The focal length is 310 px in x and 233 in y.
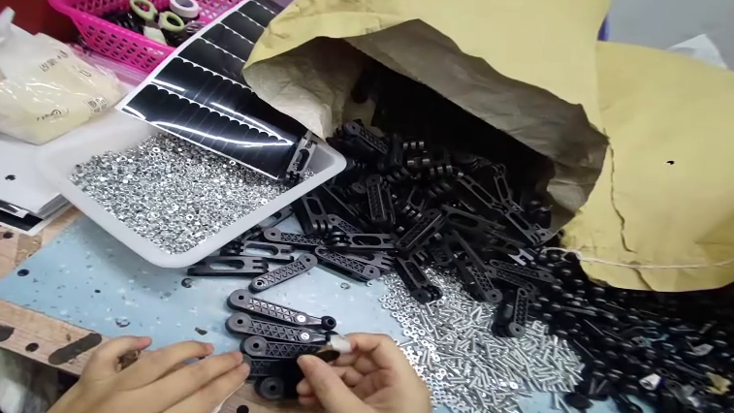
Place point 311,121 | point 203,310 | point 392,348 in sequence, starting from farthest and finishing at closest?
point 311,121 > point 203,310 > point 392,348

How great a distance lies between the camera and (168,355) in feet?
0.497

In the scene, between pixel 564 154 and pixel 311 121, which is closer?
pixel 311 121

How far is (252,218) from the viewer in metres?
0.266

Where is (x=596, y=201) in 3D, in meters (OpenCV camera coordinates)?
(0.297, -0.003, 0.528)

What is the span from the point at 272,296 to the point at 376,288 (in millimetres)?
114

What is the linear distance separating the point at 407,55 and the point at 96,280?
40.2cm

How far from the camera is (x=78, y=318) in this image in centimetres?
17.4

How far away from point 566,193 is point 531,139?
0.093 meters

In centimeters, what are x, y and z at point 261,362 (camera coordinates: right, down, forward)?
(-7.8, 15.9, 20.7)

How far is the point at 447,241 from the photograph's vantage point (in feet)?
1.230

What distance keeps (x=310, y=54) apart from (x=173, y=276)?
0.367 metres

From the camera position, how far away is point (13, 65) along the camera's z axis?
0.213 m

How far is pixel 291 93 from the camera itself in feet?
1.105

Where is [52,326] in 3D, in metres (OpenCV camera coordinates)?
(-0.231, 0.118, 0.164)

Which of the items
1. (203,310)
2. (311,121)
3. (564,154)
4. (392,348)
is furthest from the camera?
(564,154)

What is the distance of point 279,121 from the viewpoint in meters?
0.348

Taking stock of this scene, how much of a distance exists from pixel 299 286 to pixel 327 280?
0.032m

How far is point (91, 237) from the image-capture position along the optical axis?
21.6 centimetres

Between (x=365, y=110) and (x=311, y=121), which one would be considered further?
(x=365, y=110)

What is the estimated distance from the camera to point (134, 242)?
0.613ft

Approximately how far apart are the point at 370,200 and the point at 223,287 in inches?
7.56

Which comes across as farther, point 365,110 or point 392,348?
point 365,110
